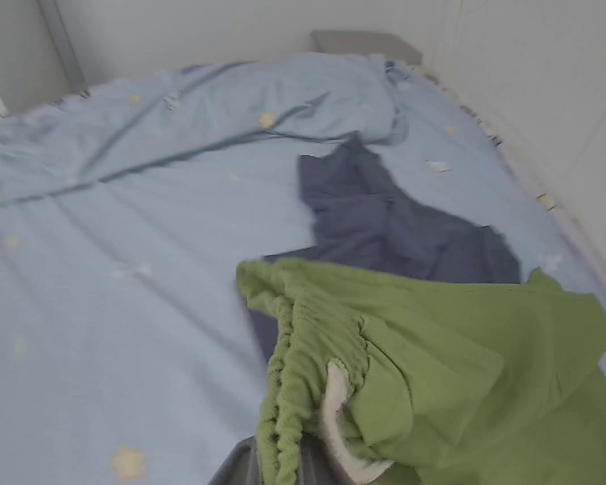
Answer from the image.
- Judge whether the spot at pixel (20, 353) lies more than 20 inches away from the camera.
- nope
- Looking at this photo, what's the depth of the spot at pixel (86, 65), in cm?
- 111.4 centimetres
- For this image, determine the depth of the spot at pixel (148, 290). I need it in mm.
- 331 millimetres
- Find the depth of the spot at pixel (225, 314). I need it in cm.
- 31.8 centimetres
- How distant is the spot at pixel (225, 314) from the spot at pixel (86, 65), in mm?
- 1578 millimetres
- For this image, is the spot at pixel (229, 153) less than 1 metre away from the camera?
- yep
